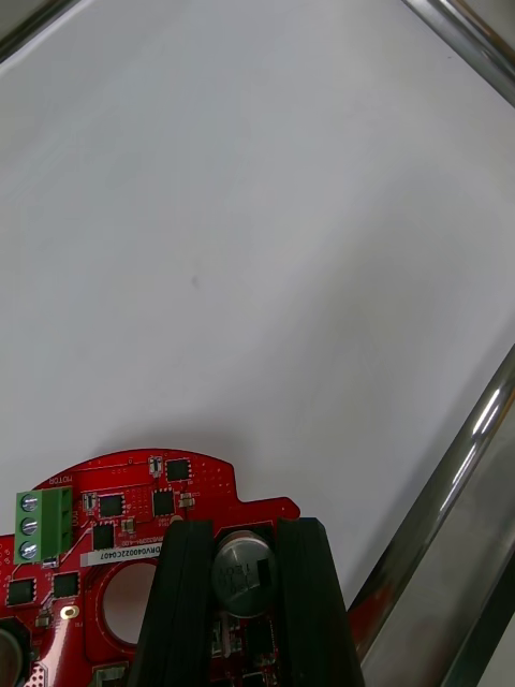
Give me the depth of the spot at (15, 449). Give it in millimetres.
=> Its depth is about 131 mm.
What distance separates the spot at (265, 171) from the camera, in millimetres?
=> I'd say 159 mm.
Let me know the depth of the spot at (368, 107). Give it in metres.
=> Roughly 0.171 m.
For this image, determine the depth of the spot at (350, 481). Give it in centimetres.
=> Depth: 15.0 cm.
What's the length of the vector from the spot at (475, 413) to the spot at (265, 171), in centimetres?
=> Close to 12.4 cm.
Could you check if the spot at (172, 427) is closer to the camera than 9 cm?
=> nope
